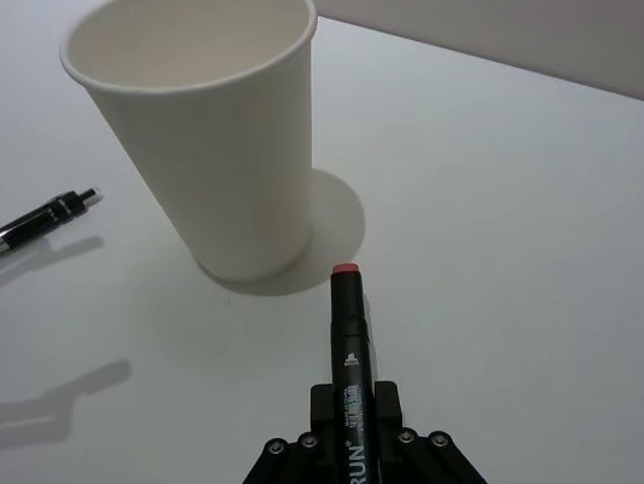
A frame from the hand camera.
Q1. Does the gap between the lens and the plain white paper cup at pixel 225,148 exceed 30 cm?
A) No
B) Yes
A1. A

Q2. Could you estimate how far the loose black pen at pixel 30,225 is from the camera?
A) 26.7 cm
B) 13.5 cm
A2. A

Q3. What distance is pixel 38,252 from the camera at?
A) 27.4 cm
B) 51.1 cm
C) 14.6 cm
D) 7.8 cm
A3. A

